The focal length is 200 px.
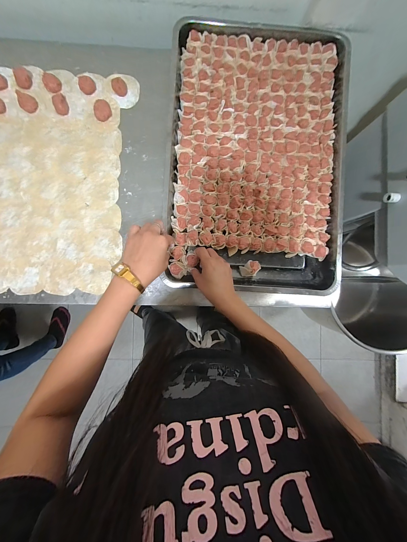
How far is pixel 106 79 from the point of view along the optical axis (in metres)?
0.457

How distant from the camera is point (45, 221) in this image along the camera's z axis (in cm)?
44.5

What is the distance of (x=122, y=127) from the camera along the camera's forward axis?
1.516 ft

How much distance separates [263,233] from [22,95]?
0.605 meters

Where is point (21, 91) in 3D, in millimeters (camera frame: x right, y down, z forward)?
(-393, -388, 432)

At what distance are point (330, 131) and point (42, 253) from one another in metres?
0.697

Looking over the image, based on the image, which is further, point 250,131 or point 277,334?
point 250,131

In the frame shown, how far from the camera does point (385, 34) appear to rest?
0.435m

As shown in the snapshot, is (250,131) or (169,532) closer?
(169,532)

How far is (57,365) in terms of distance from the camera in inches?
10.69

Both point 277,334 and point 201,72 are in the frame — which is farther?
point 201,72

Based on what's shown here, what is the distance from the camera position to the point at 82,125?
17.88 inches

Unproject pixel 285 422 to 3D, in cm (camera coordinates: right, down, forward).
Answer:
(7.0, 12.9, 17.1)

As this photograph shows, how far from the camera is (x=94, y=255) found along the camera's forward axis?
45.7 cm

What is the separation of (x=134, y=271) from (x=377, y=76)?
76.8 cm

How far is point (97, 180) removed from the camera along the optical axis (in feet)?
1.490

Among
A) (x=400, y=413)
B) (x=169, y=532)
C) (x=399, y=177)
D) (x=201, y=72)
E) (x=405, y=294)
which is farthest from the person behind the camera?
(x=400, y=413)

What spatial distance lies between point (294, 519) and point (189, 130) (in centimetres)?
56.3

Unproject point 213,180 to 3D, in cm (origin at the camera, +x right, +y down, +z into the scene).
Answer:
(2.3, -20.2, 44.5)

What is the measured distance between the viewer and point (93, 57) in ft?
1.537

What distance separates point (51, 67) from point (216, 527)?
2.588 feet

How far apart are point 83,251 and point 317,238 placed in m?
0.527

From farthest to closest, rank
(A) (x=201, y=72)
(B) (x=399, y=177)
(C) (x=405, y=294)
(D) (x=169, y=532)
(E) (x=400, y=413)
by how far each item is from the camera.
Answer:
1. (E) (x=400, y=413)
2. (C) (x=405, y=294)
3. (B) (x=399, y=177)
4. (A) (x=201, y=72)
5. (D) (x=169, y=532)
